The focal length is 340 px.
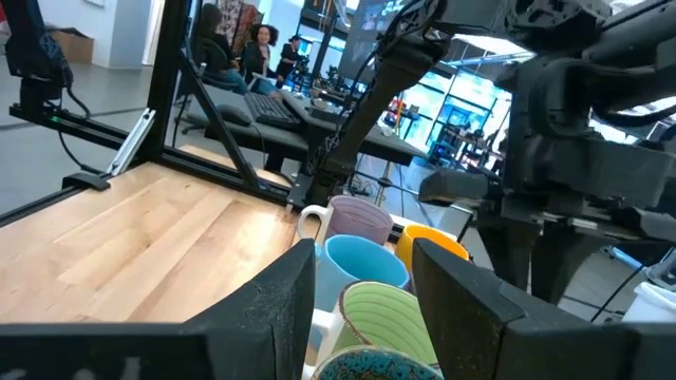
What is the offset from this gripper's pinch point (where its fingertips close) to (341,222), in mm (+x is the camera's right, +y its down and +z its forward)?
(-2, 18, 306)

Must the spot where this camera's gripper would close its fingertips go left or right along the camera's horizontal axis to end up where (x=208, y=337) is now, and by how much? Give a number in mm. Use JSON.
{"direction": "left", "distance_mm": 25}

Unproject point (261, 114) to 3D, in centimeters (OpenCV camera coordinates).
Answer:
(-23.3, -24.4, 108.7)

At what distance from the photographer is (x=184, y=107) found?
2.677 ft

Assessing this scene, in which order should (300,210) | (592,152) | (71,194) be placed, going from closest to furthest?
(592,152) < (71,194) < (300,210)

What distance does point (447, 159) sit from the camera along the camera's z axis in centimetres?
479.1

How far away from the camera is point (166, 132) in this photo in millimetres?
694

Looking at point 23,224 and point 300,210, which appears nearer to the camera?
point 23,224

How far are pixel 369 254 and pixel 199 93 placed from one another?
1.662 feet

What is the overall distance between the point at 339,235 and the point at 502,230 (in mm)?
151

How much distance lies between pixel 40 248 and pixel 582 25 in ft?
1.88

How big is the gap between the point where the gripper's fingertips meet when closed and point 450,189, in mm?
163

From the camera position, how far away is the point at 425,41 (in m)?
0.49

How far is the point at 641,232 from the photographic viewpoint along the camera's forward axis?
0.846 feet

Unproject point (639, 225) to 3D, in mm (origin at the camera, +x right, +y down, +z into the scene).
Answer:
(230, 25, 256)

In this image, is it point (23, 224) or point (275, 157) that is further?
point (275, 157)

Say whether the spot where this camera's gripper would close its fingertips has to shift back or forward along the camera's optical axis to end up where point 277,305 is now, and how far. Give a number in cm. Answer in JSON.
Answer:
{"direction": "back", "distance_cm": 4.3}

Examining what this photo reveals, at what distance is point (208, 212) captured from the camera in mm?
596

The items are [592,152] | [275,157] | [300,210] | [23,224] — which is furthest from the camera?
[275,157]

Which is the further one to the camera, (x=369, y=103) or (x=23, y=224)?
(x=369, y=103)

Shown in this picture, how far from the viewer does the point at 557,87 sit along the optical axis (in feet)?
0.79

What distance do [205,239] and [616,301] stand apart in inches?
155.82

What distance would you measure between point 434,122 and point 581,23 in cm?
467.2

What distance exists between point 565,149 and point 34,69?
833 millimetres

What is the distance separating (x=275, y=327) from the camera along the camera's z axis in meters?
0.06

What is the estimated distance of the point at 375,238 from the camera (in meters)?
0.42

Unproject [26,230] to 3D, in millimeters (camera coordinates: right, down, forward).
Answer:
(-368, 47, 406)
